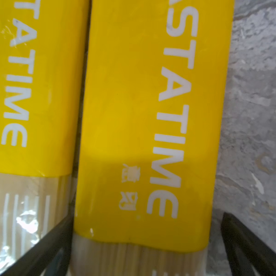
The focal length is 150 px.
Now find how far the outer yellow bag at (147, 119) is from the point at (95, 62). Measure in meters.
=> 0.05 m.
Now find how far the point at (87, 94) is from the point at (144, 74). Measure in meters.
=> 0.04 m.
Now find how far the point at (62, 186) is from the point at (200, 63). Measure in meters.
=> 0.10 m.
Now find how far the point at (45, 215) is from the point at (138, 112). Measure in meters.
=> 0.08 m.
